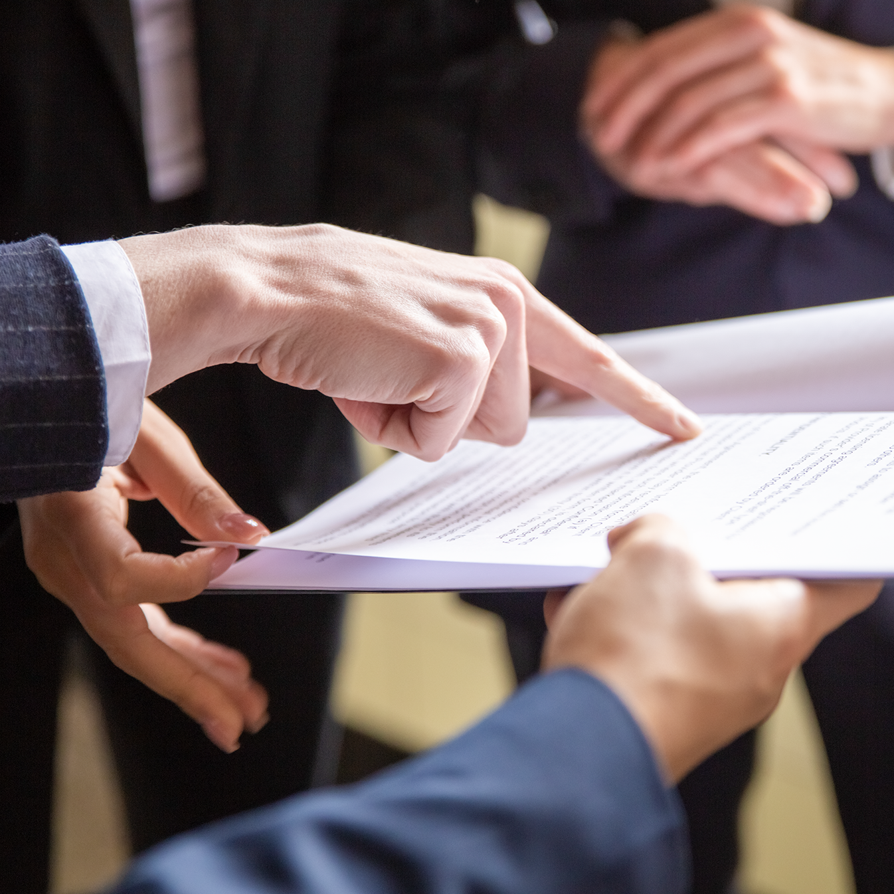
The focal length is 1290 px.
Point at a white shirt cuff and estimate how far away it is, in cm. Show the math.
Location: (115, 335)
Endpoints: (103, 242), (129, 453)
Apparent span = sqrt((129 - 103)**2 + (453 - 242)**2) = 213 px
True span ~ 7.4 cm
Depth = focal length * true span / apparent span = 1290 * 7.4 / 213 = 44.8 cm
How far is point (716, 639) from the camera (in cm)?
37.6
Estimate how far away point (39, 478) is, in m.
0.446
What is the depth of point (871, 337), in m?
0.532
